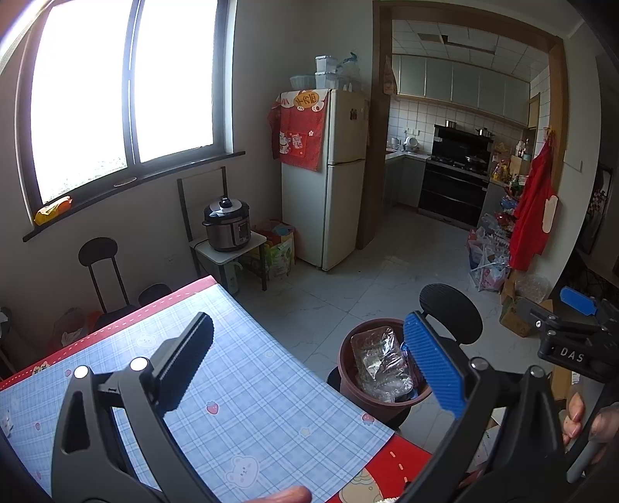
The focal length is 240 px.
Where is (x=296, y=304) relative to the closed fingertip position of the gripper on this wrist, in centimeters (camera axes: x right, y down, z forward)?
(-9.0, 35.1, 148.6)

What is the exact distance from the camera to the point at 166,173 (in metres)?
1.175

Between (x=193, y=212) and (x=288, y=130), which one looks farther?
(x=288, y=130)

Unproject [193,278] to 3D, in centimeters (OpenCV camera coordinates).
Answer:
(-85.7, 21.8, 160.2)

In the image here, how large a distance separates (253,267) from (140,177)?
3.348ft

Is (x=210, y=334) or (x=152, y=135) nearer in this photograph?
(x=210, y=334)

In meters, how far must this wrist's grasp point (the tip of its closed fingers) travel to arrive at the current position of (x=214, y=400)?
0.399

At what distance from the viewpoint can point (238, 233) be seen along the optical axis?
1.321 metres

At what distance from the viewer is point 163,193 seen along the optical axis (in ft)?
3.977

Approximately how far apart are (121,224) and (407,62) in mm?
3730

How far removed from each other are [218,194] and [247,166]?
312 millimetres

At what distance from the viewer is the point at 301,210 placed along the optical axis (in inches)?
70.89

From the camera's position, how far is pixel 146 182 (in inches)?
42.63

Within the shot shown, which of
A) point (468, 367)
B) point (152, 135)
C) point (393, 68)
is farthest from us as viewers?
point (393, 68)

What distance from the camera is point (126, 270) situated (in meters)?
1.139

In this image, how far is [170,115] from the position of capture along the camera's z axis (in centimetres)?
116.9

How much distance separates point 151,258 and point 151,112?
0.929m

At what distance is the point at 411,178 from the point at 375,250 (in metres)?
1.442

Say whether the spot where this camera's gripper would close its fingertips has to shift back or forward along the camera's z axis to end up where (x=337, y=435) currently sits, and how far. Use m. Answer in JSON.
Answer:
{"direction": "forward", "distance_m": 0.191}

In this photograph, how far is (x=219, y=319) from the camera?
0.553 metres

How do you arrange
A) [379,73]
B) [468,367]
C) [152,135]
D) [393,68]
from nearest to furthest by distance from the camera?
[468,367] → [152,135] → [379,73] → [393,68]

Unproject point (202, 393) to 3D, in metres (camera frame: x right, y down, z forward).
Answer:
(-0.213, 0.289, 0.377)

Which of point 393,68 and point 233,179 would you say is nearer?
point 233,179

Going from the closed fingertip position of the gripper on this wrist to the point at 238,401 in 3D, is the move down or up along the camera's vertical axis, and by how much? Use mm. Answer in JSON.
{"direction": "down", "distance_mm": 257}

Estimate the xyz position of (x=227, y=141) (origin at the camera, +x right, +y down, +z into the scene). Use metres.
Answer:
(-0.591, -0.778, 1.527)

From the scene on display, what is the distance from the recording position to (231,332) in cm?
52.1

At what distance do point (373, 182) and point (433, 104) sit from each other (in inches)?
84.47
